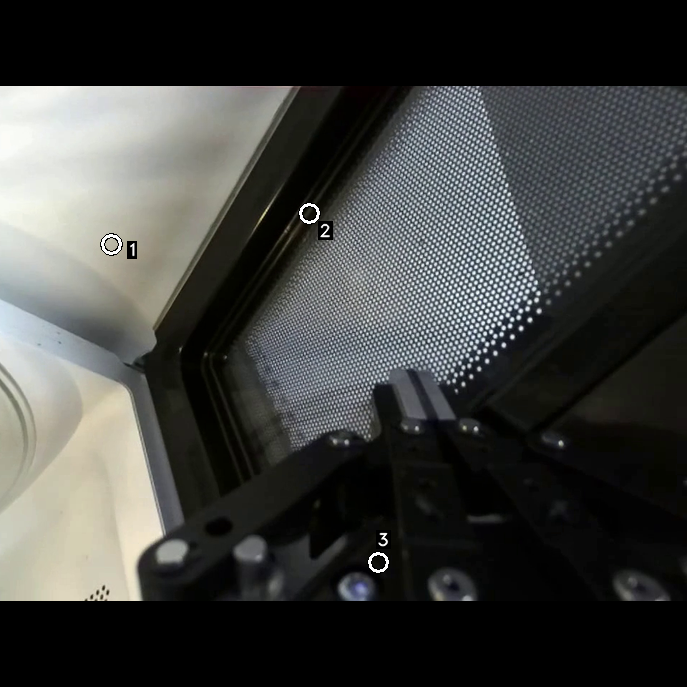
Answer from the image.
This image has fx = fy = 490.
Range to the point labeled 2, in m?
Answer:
It's 0.252 meters away.
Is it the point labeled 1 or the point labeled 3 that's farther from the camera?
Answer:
Probably the point labeled 1.
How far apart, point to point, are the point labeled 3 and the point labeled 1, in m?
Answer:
Just about 0.258 meters.
